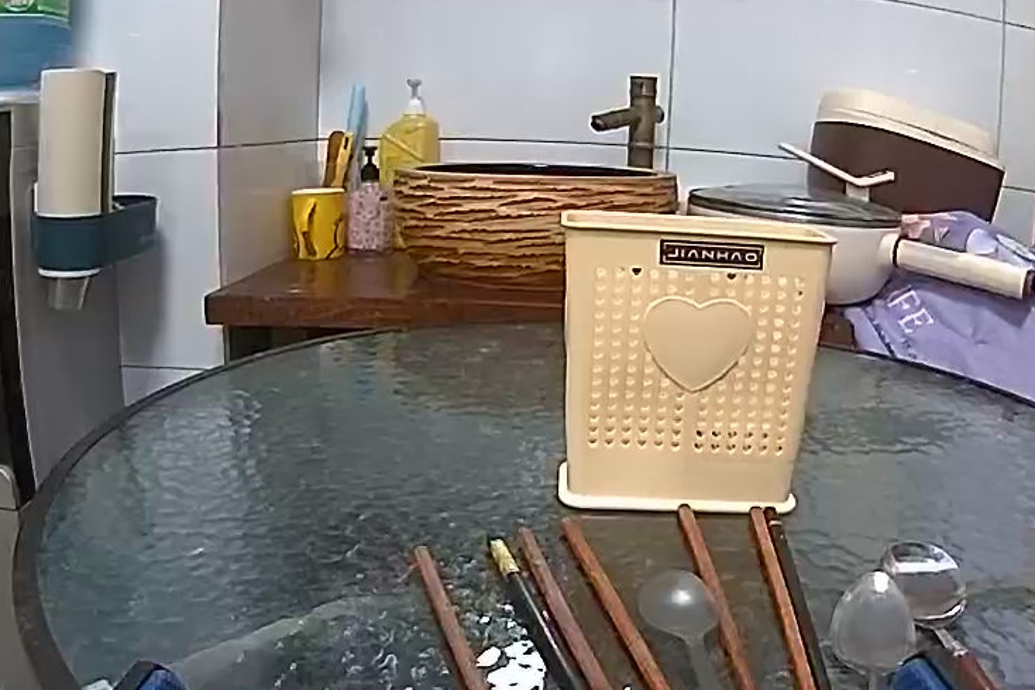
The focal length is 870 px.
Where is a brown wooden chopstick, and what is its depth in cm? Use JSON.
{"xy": [581, 549], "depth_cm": 41.4}
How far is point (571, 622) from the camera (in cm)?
35.5
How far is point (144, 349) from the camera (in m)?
1.111
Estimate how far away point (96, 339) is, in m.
1.034
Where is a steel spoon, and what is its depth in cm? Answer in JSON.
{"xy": [674, 600], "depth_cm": 36.0}
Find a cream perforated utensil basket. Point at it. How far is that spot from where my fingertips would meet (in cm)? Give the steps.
Where the fingertips would meet: at (542, 638), depth: about 13.1 cm
Cream perforated utensil basket: at (690, 321), depth: about 43.7 cm
Forward = object depth - fingertip depth = 43.7 - 13.1 = 30.6 cm
Right of the fingertips: about 7.5 cm
Down from the fingertips: about -8.2 cm
Total distance = sqrt(forward^2 + right^2 + down^2) = sqrt(30.6^2 + 7.5^2 + (-8.2)^2) = 32.6 cm
